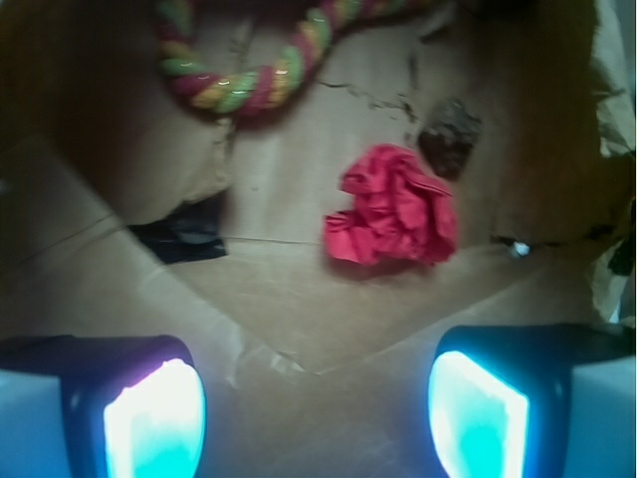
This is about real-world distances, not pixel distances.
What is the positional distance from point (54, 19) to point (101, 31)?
0.03 meters

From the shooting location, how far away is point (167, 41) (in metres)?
0.16

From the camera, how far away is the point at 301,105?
0.17 meters

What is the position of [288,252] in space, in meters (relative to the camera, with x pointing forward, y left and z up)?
(0.167, 0.007, -0.005)

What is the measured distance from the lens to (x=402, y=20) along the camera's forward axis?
176 mm

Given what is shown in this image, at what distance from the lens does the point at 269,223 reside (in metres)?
0.17

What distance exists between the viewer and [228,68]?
163mm

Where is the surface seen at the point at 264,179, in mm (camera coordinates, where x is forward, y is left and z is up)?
(167, 20, 32)

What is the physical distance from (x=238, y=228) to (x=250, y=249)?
0.040ft

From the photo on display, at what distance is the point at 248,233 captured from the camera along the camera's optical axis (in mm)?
165

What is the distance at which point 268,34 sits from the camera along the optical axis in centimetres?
16.6

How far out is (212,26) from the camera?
16.3cm

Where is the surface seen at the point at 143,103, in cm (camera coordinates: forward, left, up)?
(16.0, 7.9, 7.0)

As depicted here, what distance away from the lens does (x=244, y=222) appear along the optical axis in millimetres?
165
